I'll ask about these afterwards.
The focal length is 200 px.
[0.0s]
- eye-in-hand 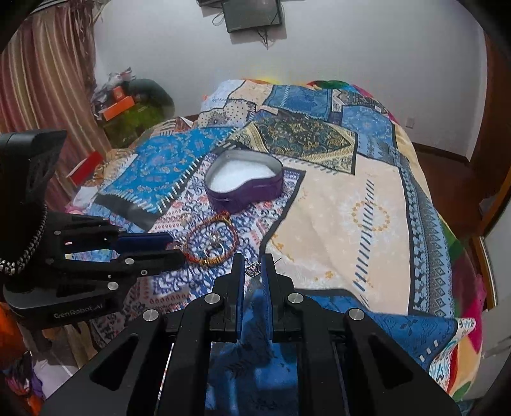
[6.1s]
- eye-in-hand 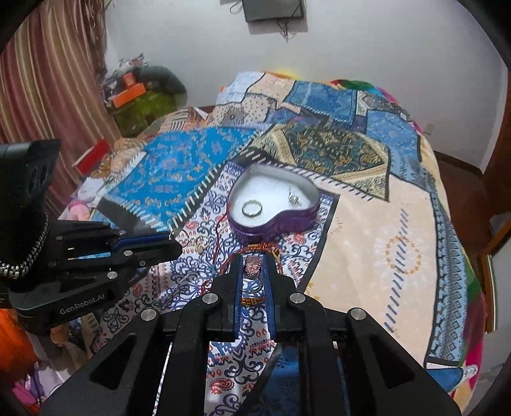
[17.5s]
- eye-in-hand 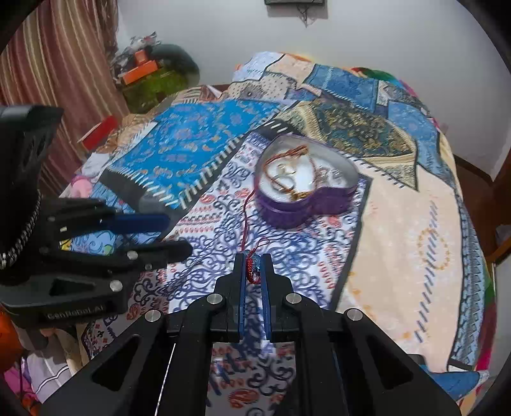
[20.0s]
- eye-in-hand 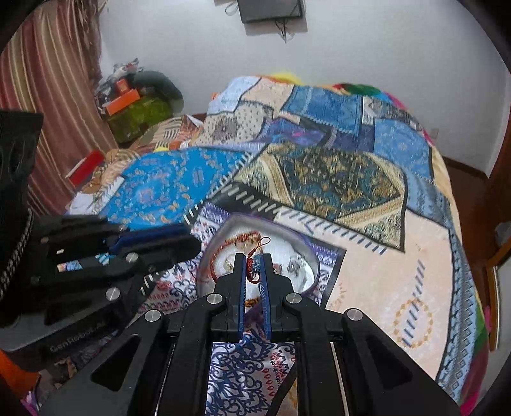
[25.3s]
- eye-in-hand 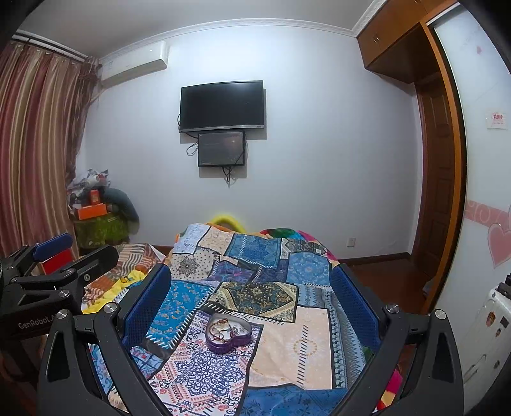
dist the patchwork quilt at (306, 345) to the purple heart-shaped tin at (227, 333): 17.6 cm.
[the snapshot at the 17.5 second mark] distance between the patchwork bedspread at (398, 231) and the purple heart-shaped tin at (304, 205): 11.7 cm.
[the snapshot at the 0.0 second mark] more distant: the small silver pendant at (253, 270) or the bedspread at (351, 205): The bedspread.
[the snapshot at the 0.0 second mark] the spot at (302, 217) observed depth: 22.2 cm.
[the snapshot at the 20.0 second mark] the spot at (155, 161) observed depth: 33.7 cm.
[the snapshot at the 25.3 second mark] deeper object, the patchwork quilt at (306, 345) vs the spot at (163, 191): The spot at (163, 191).
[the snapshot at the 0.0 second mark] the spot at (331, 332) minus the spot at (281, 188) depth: -18.1 cm.
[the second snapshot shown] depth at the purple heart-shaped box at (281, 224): 19.4 cm.
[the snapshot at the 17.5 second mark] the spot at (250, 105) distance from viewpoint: 32.0 cm.
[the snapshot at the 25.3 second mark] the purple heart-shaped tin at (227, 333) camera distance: 35.5 cm.
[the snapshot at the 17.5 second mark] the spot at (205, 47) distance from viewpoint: 117.0 cm.
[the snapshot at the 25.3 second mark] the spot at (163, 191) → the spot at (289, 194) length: 114.5 cm.
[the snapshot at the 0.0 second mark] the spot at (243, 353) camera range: 10.9 cm.
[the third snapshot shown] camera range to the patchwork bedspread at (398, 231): 16.2 cm.
